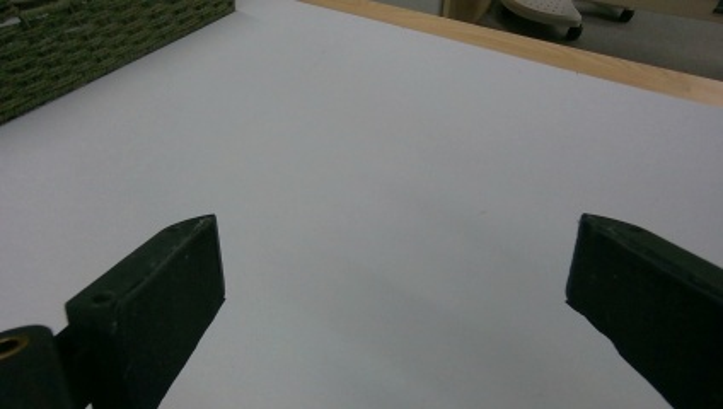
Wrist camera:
[request] Quick one: depth of the surface at (74, 201) in centimetres? Answer in JSON.
[reply] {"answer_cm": 27.5}
[request] I'd like to know how much farther the surface at (422, 23) is than the surface at (52, 384) from where the camera is. Report lengths in centimetres. Answer in JSON.
[reply] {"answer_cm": 43.2}
[request] Looking at this photo, what's the depth of the surface at (234, 24) in centimetres? Answer in JSON.
[reply] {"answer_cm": 46.4}
